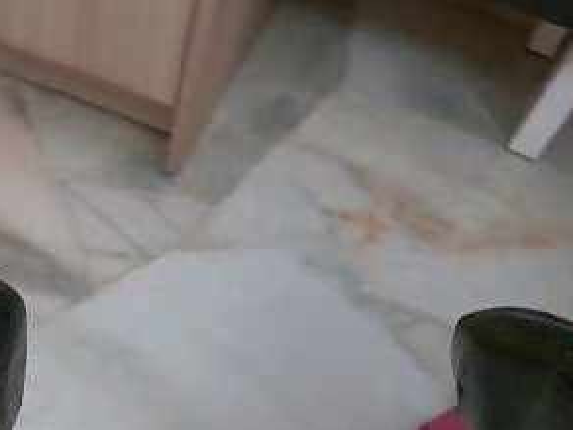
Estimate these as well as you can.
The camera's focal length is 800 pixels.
**Question:** How far do you reckon the point at (65, 240) is from the point at (460, 144)? Report lengths in cm.
**Answer:** 51.0 cm.

**Question:** The point at (65, 240) or the point at (499, 114), farther from camera?
**Answer:** The point at (499, 114).

**Question:** Tell me: the point at (322, 376) or the point at (460, 144), which is nearer the camera?
**Answer:** The point at (322, 376).

**Question:** Who's farther from the camera here, the point at (210, 211) or the point at (432, 103)?
**Answer:** The point at (432, 103).

